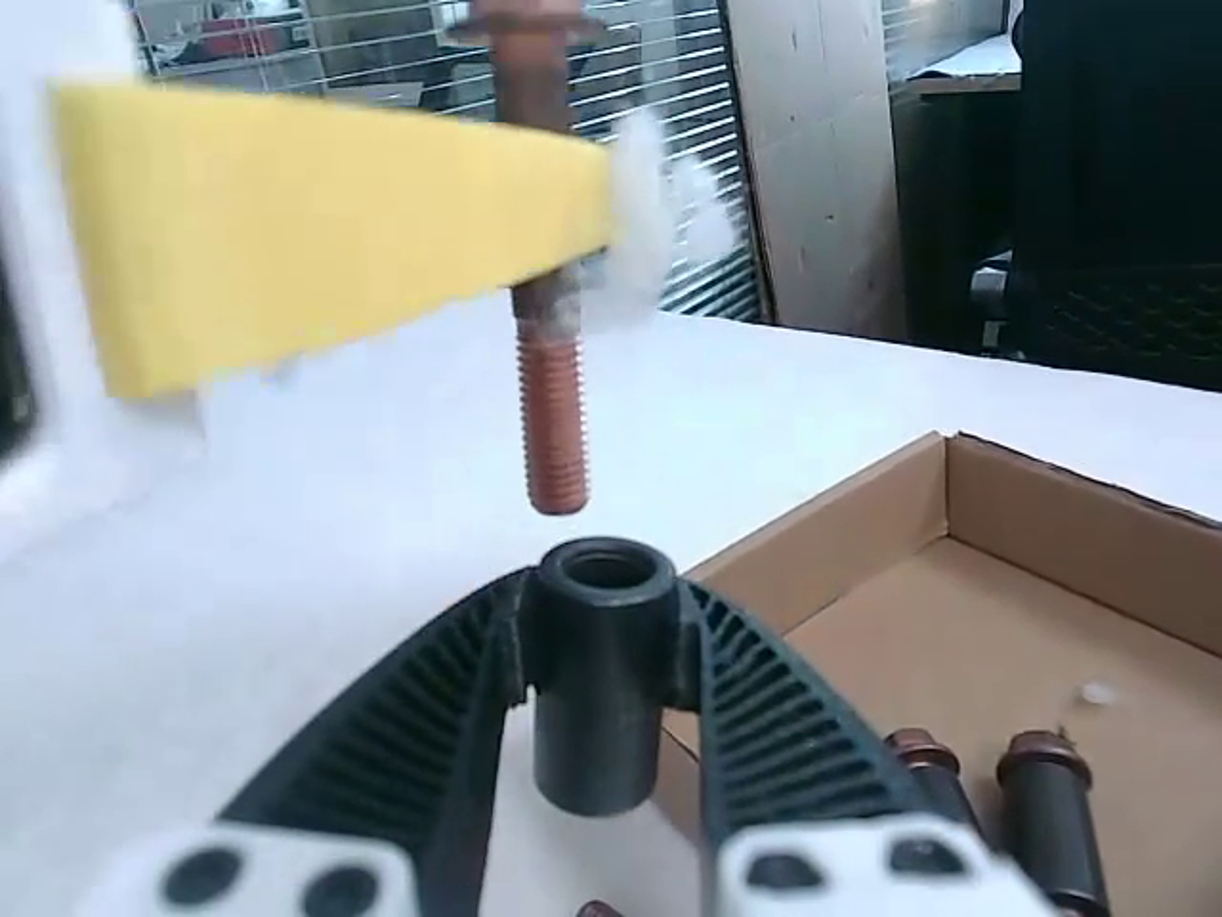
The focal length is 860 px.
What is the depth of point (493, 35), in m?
0.112
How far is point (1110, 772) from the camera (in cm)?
24.3
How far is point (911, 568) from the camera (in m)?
0.330
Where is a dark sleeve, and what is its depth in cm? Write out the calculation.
Pixel: (604, 671)
Opposite edges: (598, 536), (625, 810)
Size in pixels = √((625 − 598)² + (810 − 536)²) = 275 px
True size ≈ 4.2 cm
Depth = focal length × true size / size in pixels = 860 × 4.2 / 275 = 13.1 cm
